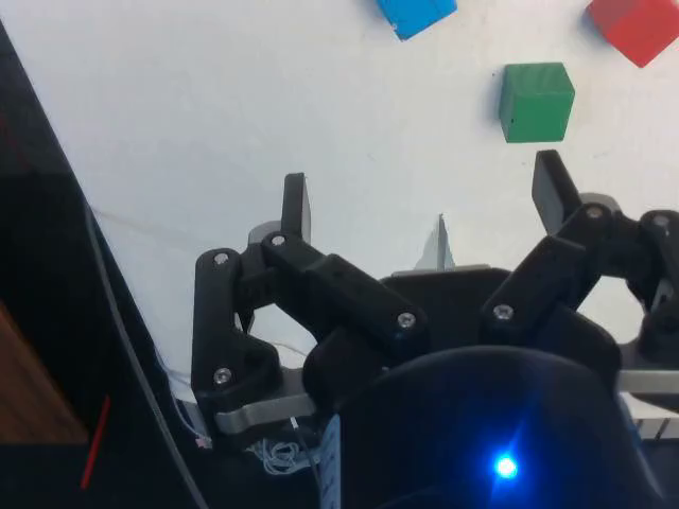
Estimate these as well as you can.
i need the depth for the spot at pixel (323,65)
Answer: 22.6 inches
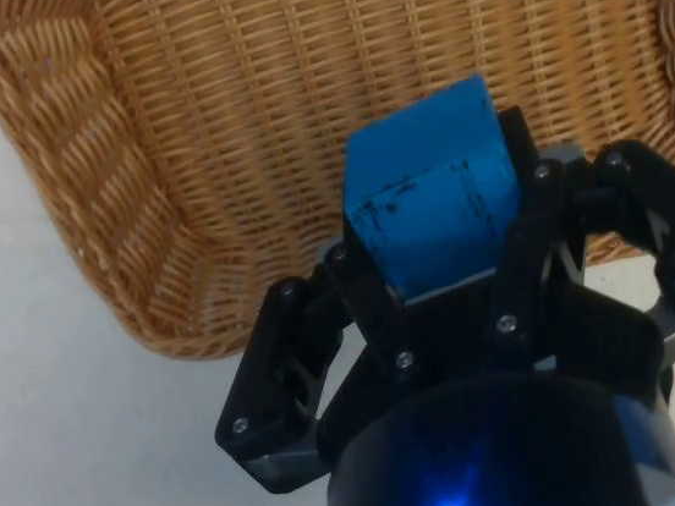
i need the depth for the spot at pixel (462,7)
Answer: 12.8 inches
